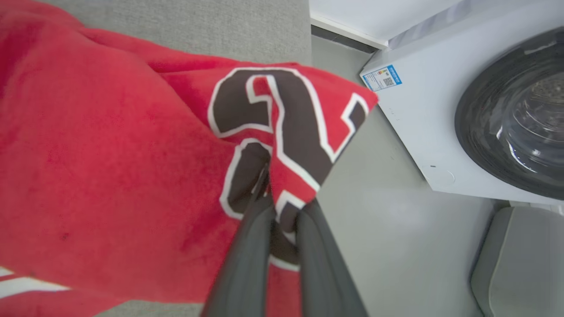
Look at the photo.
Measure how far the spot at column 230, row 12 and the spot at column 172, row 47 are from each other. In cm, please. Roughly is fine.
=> 6 centimetres
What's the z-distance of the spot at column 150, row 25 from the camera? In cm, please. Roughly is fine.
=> 15 centimetres
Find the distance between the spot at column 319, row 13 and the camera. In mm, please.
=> 612 millimetres
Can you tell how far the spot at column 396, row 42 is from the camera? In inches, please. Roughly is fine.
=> 25 inches
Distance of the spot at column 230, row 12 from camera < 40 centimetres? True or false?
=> true
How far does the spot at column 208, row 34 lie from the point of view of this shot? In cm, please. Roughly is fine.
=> 17 centimetres
